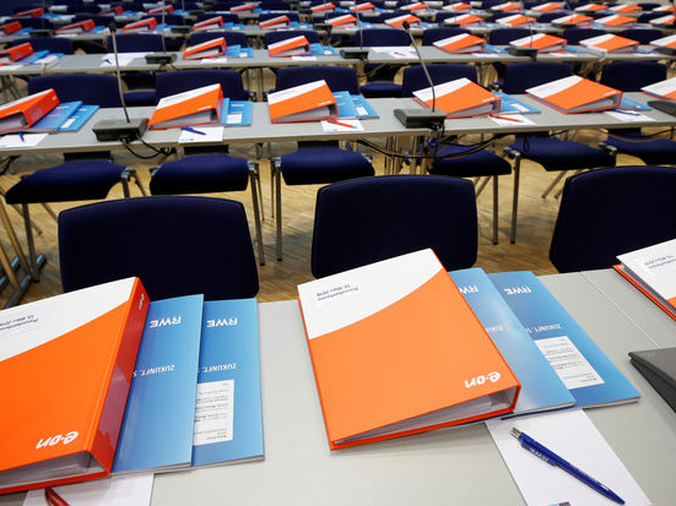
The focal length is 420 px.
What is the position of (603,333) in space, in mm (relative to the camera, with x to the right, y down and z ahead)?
(588, 178, 956)

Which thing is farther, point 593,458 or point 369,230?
point 369,230

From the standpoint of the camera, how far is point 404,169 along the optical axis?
11.4 feet

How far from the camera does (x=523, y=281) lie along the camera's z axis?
1.08 m

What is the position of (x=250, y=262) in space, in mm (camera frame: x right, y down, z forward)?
(-289, 31, 1398)

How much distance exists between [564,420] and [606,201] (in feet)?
3.60

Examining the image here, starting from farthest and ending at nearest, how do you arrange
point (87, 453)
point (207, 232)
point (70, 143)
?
point (70, 143) → point (207, 232) → point (87, 453)

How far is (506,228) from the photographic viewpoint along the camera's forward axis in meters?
2.96

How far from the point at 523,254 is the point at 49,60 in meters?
3.99

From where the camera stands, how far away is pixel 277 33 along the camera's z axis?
13.4 ft

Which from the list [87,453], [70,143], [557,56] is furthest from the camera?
[557,56]

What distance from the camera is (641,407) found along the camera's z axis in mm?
796

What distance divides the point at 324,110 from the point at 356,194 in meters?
0.95

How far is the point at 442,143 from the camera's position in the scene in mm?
2390

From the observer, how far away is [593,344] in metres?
0.91

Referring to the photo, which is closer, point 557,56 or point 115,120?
point 115,120

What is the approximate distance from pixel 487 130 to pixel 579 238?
2.51 feet

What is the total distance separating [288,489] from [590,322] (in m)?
0.76

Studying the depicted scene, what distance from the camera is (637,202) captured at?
1570 mm

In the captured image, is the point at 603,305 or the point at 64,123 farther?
the point at 64,123

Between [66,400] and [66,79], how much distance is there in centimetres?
272

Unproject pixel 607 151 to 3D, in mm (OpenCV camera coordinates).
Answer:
(1631, -620, 2559)

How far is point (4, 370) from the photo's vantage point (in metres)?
0.73
